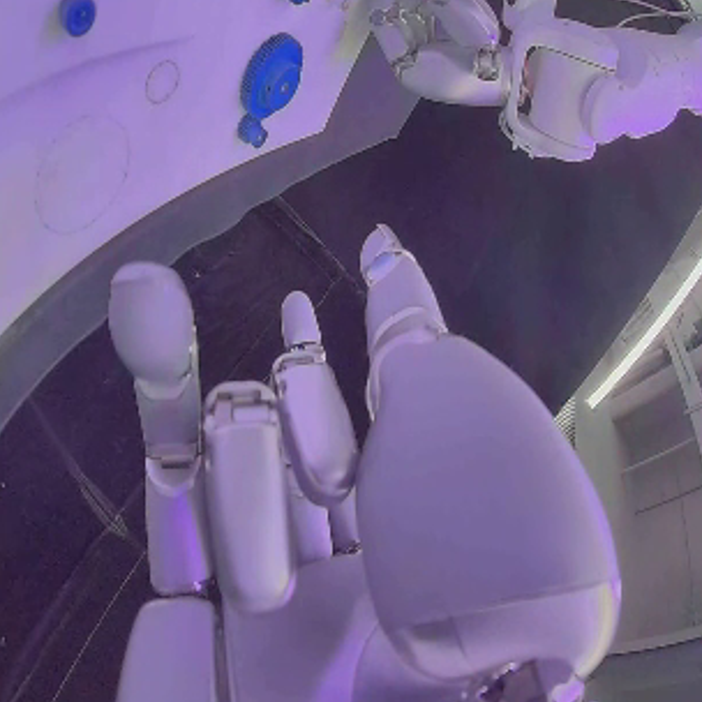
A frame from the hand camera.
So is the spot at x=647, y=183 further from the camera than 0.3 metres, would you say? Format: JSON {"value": true}
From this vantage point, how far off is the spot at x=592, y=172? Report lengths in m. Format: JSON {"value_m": 0.711}
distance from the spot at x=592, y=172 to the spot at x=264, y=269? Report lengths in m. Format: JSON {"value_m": 1.027}
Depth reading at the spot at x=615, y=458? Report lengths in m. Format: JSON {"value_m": 1.838}
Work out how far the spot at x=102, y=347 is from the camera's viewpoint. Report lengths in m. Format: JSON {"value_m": 0.628}
